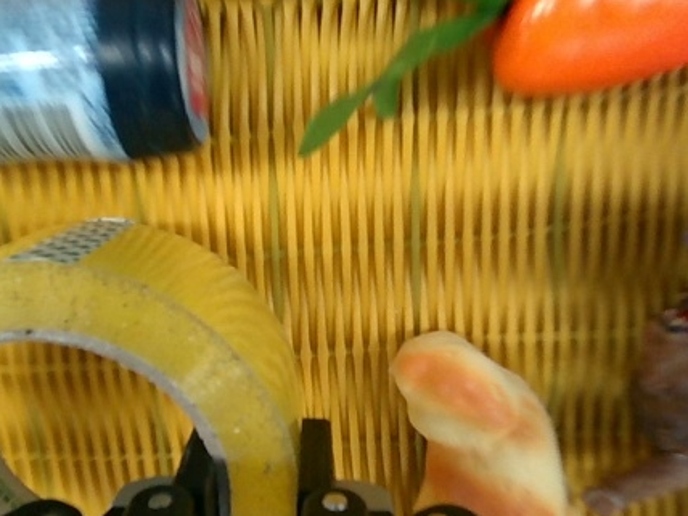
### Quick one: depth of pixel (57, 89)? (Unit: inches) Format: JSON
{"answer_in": 5.3}

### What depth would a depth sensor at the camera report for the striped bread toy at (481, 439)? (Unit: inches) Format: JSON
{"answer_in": 7.1}

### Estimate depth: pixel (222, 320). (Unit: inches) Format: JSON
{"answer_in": 5.1}

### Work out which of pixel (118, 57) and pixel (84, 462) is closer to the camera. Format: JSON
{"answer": "pixel (118, 57)"}

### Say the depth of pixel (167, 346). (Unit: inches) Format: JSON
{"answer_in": 4.7}

